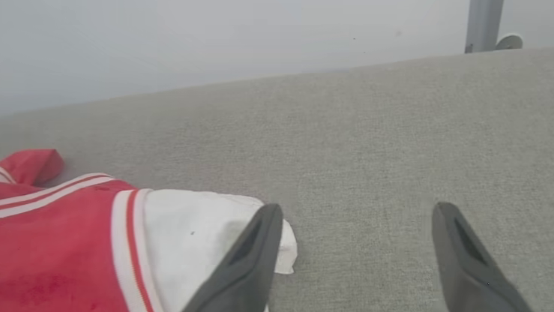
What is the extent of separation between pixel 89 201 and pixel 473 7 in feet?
1.752

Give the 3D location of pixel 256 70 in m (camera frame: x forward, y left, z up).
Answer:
(0.590, 0.030, 0.131)

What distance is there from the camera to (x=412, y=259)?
21.9 centimetres

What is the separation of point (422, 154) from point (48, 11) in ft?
1.768

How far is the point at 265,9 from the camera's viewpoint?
525mm

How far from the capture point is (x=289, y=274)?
0.234m

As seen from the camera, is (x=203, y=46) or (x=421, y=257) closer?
(x=421, y=257)

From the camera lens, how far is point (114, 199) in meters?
0.237

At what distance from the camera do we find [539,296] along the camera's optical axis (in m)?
0.185

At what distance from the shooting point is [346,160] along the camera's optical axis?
28.9cm

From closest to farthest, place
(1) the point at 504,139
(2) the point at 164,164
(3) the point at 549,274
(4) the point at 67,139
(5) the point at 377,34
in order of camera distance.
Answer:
(3) the point at 549,274
(1) the point at 504,139
(2) the point at 164,164
(4) the point at 67,139
(5) the point at 377,34

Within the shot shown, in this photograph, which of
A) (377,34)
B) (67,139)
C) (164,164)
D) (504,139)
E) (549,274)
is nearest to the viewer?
(549,274)

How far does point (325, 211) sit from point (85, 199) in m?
0.148

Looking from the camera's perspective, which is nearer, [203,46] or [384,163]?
[384,163]

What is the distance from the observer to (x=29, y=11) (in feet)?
1.828

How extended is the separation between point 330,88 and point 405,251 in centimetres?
19.5

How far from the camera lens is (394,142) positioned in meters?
0.292

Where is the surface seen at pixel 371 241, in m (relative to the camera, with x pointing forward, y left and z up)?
(0.234, -0.061, -0.056)

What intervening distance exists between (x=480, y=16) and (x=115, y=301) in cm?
57.0

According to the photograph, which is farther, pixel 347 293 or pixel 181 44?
pixel 181 44

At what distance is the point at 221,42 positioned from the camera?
1.853ft

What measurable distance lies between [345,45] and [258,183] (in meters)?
0.337

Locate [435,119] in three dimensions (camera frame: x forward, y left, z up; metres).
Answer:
(0.303, -0.136, 0.031)
